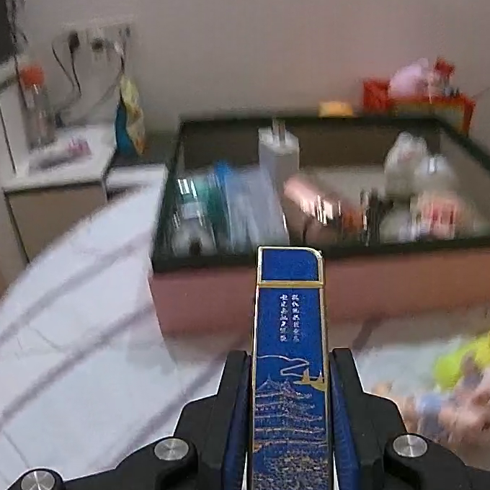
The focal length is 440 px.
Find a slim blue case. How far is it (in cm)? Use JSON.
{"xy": [290, 388], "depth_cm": 10.0}
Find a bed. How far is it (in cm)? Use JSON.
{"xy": [94, 373], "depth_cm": 22.5}
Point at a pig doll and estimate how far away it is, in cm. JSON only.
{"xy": [475, 402], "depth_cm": 17.2}
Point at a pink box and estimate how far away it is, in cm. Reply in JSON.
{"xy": [353, 287], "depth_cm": 25.5}
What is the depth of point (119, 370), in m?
0.229
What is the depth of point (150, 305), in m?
0.273
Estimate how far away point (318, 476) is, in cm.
8.7
